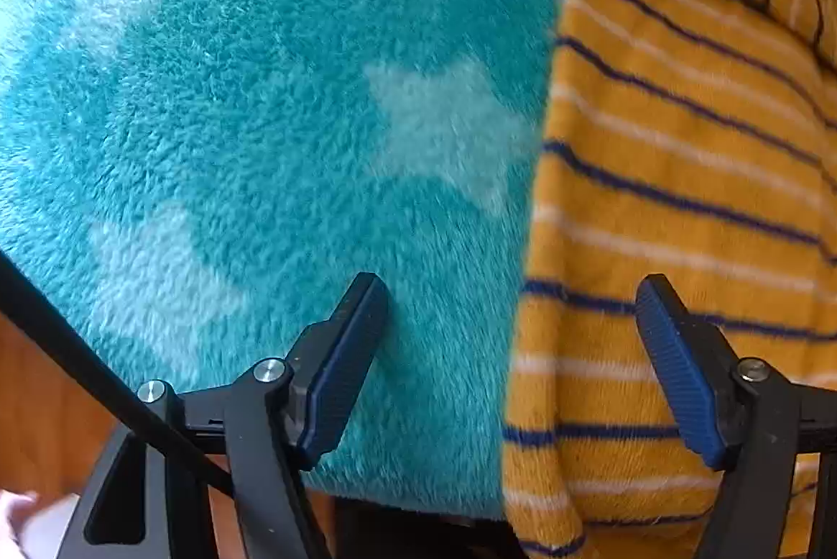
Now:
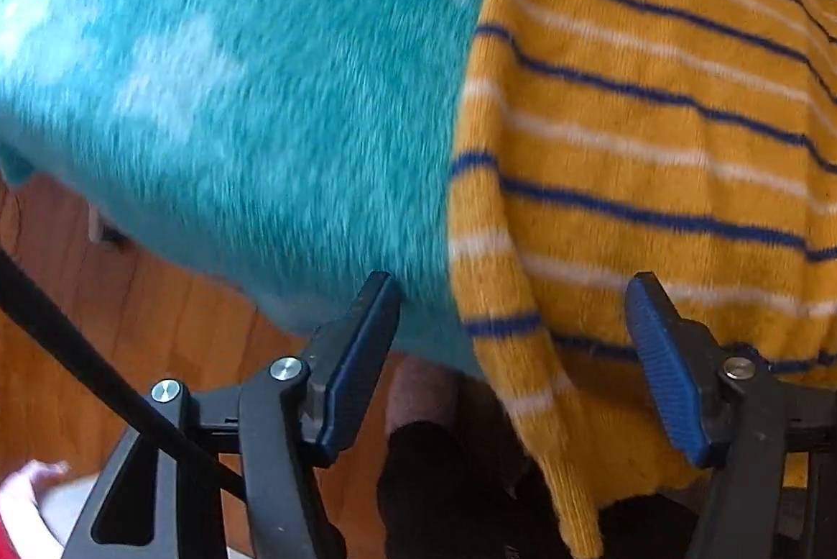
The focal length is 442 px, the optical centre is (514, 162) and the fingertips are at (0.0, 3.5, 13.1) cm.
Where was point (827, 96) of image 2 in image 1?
[825, 261]
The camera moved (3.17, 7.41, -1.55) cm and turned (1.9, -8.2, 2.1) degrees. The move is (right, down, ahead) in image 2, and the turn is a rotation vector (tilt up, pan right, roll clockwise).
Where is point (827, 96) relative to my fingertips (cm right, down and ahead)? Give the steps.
Same point in image 1: (825, 261)
Lens distortion: too large to triangulate
Depth by eye ~ 15.3 cm
Right of the camera ~ 13.4 cm
Down from the camera ~ -2.8 cm
Offset = (right, down, depth) - fingertips = (13.4, -2.8, 15.3) - (0.0, 3.5, 13.1) = (13.4, -6.3, 2.2) cm
Would closing now pinch that exact spot? no
